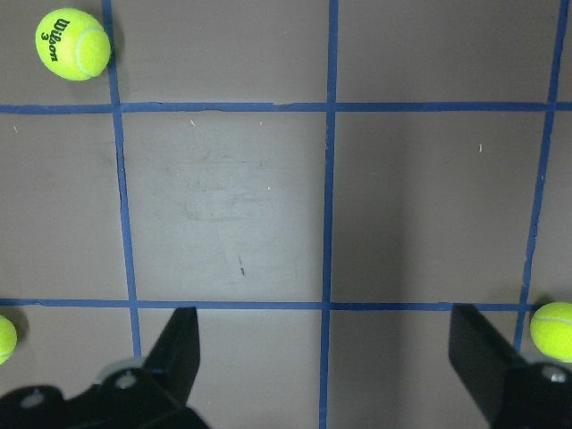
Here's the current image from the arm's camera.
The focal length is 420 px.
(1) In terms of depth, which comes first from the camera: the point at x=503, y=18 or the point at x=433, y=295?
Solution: point at x=503, y=18
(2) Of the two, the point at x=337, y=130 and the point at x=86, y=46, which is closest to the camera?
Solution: point at x=86, y=46
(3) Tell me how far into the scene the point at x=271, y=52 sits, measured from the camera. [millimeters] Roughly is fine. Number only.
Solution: 448
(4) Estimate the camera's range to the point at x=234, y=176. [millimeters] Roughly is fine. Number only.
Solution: 480
